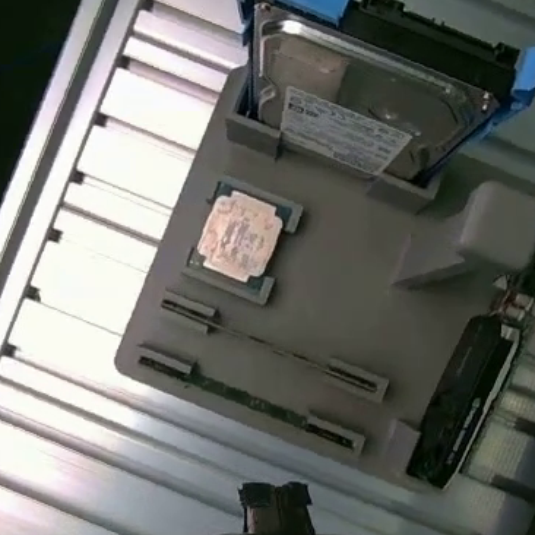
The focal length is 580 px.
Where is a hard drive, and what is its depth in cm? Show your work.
Location: (379, 88)
Edges: (250, 42), (491, 126)
Apparent size = √((491 − 250)² + (126 − 42)²) = 255 px
True size ≈ 10.5 cm
Depth = focal length × true size / apparent size = 580 × 10.5 / 255 = 23.9 cm
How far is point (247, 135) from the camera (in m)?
0.333
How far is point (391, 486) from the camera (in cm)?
36.3
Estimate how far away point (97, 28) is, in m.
0.365
